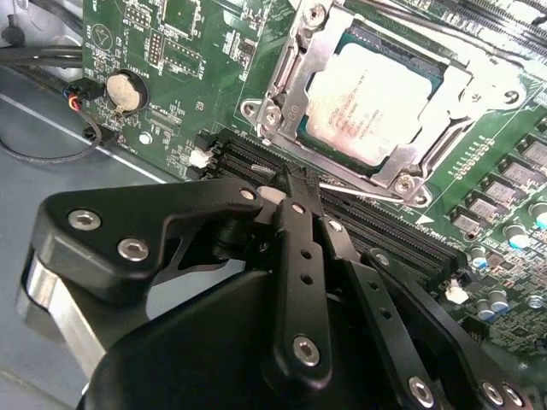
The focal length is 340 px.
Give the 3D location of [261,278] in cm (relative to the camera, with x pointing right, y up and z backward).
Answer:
(-0.3, -1.9, -8.6)

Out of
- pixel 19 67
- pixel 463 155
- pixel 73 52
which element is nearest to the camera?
pixel 463 155

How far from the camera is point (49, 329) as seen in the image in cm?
7.6

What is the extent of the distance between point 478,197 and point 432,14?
0.259 feet

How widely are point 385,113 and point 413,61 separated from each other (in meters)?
0.022

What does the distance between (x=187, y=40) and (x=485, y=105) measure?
0.131 m

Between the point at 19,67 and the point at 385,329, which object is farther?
the point at 19,67

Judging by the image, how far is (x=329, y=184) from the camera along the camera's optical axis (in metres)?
0.171

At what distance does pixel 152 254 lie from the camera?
0.232 ft

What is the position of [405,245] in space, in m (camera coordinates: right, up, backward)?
(0.071, -0.022, -0.180)

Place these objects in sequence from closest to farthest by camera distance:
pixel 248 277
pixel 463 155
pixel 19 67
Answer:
pixel 248 277 < pixel 463 155 < pixel 19 67

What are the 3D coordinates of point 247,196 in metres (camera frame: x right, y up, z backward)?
(-0.008, 0.002, -0.115)

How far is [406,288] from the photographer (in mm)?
106

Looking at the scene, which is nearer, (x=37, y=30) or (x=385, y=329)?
(x=385, y=329)

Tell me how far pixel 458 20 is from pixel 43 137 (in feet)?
0.701

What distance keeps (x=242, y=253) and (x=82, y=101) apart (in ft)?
0.504

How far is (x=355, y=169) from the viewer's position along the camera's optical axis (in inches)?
6.33

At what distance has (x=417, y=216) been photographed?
0.558 feet

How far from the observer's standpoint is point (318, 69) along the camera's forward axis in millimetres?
139

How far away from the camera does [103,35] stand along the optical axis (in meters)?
0.169

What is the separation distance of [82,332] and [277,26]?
13.2 centimetres

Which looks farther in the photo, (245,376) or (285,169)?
(285,169)

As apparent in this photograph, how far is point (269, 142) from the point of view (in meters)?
0.170
